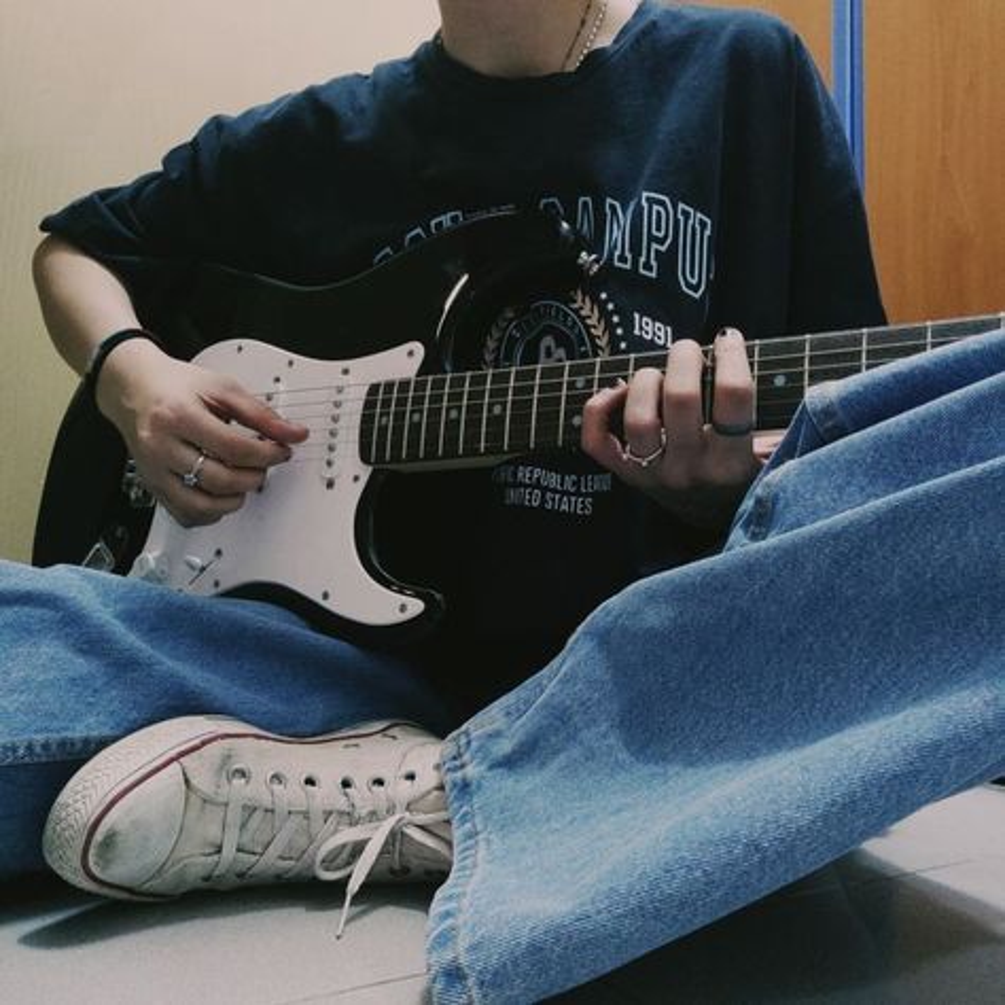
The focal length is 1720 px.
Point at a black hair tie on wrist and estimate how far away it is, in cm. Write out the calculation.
Location: (107, 350)
Opposite edges: (83, 380), (145, 329)
Size in pixels = sqrt((145 - 83)**2 + (380 - 329)**2) = 80 px
True size ~ 5.9 cm
Distance = focal length * true size / size in pixels = 1720 * 5.9 / 80 = 126.8 cm
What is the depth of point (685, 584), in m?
0.831
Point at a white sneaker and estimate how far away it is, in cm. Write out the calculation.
Location: (251, 810)
Opposite edges: (47, 823), (446, 802)
Size in pixels = sqrt((446 - 47)**2 + (823 - 802)**2) = 400 px
True size ~ 21.6 cm
Distance = focal length * true size / size in pixels = 1720 * 21.6 / 400 = 92.9 cm
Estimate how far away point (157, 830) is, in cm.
89.7
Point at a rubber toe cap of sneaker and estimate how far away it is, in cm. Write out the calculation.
Location: (138, 832)
Opposite edges: (107, 880), (179, 766)
Size in pixels = sqrt((179 - 107)**2 + (880 - 766)**2) = 135 px
True size ~ 7.0 cm
Distance = focal length * true size / size in pixels = 1720 * 7.0 / 135 = 89.2 cm
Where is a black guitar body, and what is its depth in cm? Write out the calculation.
Location: (308, 327)
Opposite edges: (41, 501), (558, 221)
Size in pixels = sqrt((558 - 41)**2 + (501 - 221)**2) = 588 px
True size ~ 42.0 cm
Distance = focal length * true size / size in pixels = 1720 * 42.0 / 588 = 122.9 cm
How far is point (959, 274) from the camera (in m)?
1.717
